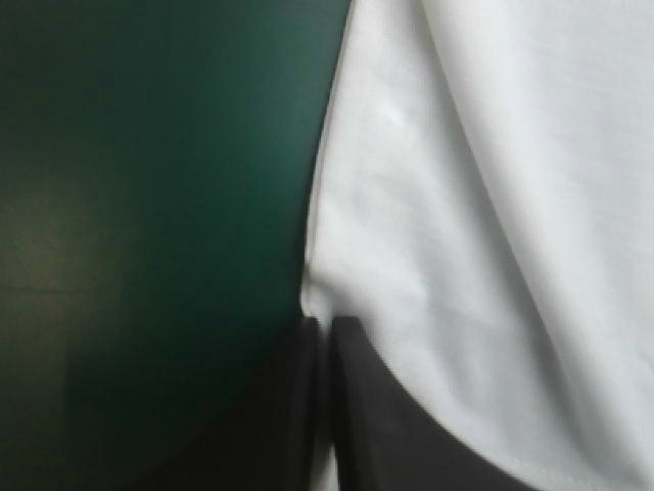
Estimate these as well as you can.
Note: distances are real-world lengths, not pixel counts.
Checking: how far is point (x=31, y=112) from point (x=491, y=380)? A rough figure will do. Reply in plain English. The Euclidean distance from point (x=31, y=112) to point (x=491, y=380) measures 0.12 meters.
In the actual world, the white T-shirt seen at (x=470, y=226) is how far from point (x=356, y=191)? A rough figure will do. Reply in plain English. From the white T-shirt seen at (x=470, y=226) to point (x=356, y=191) it is 0.03 meters.
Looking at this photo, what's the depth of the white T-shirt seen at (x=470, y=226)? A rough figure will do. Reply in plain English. The estimated depth of the white T-shirt seen at (x=470, y=226) from the camera is 0.12 meters.
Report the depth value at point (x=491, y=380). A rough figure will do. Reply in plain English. Point (x=491, y=380) sits 0.12 meters from the camera.
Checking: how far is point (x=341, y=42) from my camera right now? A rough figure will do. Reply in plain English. The range from the camera to point (x=341, y=42) is 0.12 meters.
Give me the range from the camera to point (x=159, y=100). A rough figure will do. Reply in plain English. The camera sees point (x=159, y=100) at a depth of 0.11 meters.
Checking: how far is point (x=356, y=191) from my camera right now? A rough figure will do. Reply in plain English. The range from the camera to point (x=356, y=191) is 0.12 meters.
